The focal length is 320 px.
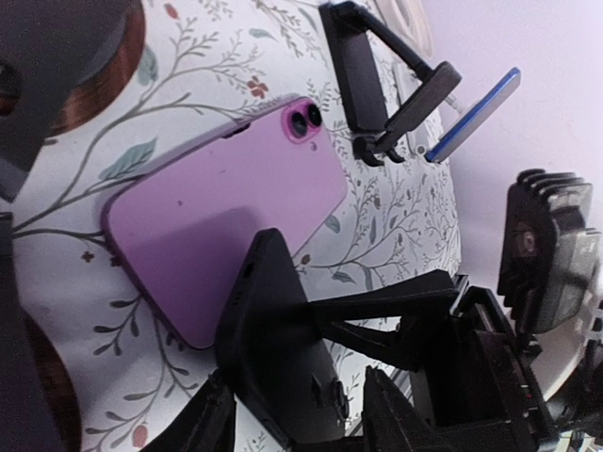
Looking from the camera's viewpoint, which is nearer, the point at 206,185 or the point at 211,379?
the point at 211,379

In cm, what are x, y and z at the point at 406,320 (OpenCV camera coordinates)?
(6.1, 5.6, 16.8)

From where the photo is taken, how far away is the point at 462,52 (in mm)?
485

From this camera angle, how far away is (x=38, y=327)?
0.076 meters

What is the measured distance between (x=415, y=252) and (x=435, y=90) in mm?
180

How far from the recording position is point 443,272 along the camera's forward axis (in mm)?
165

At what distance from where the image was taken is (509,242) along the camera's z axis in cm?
10.3

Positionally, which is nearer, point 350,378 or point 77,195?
point 77,195

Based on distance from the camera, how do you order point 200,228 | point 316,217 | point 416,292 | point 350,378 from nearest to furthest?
point 200,228, point 416,292, point 316,217, point 350,378

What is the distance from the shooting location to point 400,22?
1.063 ft

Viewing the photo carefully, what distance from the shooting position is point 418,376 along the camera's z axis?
0.165m

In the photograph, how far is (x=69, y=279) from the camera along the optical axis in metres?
0.087

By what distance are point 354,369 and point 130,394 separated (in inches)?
6.47

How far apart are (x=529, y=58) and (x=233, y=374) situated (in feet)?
2.059

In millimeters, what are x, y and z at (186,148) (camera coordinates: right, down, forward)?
(-47, -31, 127)

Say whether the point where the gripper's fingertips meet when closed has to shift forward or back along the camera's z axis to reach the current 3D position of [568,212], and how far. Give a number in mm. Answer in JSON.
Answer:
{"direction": "back", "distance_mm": 23}

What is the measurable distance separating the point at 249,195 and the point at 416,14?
1.619 ft

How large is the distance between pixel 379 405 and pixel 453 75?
22.4 cm

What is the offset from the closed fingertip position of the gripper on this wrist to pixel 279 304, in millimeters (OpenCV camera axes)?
(-7, -22, 21)

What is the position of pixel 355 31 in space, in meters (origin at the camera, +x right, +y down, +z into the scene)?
(0.051, -0.168, 0.248)

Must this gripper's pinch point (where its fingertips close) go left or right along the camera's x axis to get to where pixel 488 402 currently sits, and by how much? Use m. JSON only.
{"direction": "right", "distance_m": 0.076}

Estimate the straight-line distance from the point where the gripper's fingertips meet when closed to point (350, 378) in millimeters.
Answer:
138

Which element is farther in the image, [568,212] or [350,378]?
[350,378]

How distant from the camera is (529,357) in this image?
0.371ft

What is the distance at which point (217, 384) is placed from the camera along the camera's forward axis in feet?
0.263

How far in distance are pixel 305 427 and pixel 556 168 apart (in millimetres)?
569

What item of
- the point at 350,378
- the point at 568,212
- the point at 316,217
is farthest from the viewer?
the point at 350,378
